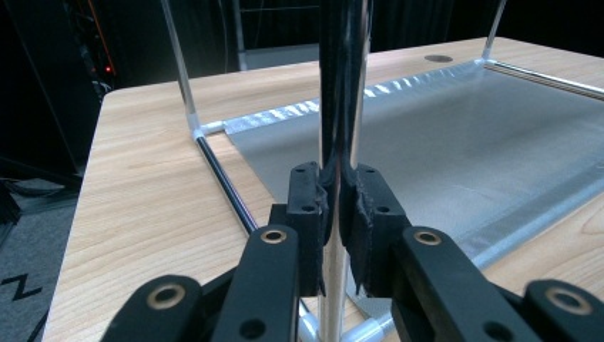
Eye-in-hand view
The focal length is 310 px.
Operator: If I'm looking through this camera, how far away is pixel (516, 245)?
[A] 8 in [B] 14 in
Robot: [A] 8 in
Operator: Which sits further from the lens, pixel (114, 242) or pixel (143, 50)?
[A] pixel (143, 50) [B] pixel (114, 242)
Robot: [A] pixel (143, 50)
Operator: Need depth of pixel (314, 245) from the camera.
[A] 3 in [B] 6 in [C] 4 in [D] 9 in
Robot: [A] 3 in
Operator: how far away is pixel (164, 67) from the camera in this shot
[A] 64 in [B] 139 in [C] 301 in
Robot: [A] 64 in
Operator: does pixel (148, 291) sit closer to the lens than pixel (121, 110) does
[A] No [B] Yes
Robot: [B] Yes
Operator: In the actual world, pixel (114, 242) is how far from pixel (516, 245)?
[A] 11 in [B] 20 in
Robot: [A] 11 in
